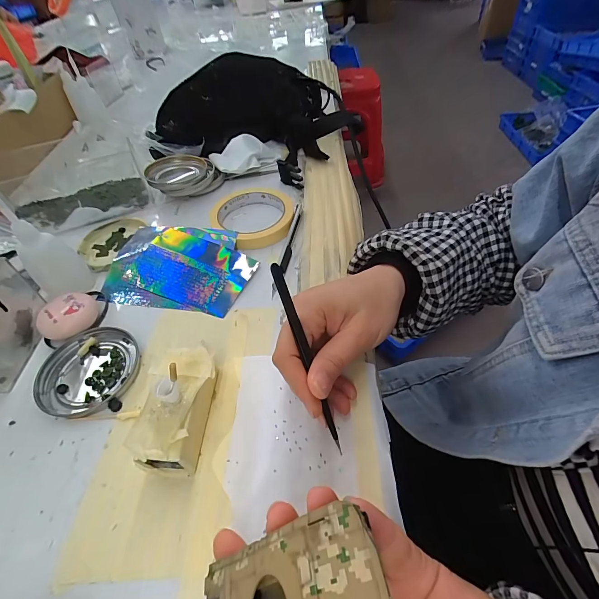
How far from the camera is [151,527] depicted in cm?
20.4

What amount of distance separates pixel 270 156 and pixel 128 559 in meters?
0.47

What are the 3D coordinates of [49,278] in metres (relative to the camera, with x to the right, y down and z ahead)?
(-0.238, -0.020, 0.312)

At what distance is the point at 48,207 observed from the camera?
0.43 meters

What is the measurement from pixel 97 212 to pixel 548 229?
473mm

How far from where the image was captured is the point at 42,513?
213 millimetres

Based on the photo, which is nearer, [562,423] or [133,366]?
[562,423]

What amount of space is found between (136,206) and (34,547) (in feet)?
1.16

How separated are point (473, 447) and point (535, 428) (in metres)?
0.06

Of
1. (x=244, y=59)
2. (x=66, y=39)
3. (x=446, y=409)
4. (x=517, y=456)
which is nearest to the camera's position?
(x=517, y=456)

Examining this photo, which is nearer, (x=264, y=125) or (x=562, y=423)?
(x=562, y=423)

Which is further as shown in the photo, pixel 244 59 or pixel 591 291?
pixel 244 59

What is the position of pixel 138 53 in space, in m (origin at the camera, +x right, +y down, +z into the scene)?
(-0.448, -0.684, 0.911)

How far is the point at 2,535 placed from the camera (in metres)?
0.21

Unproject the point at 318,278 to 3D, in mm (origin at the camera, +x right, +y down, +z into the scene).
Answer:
(19, -20, 323)

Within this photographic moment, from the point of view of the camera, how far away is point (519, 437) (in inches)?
9.15

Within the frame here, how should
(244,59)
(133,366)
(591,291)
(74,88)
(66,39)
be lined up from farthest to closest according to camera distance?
(66,39)
(74,88)
(244,59)
(133,366)
(591,291)

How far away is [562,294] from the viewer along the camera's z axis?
21.0cm

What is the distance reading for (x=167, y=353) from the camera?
0.25 metres

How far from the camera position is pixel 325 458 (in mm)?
221

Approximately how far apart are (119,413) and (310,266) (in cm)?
20.9

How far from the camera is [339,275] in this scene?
327 mm

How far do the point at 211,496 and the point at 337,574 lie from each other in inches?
5.21
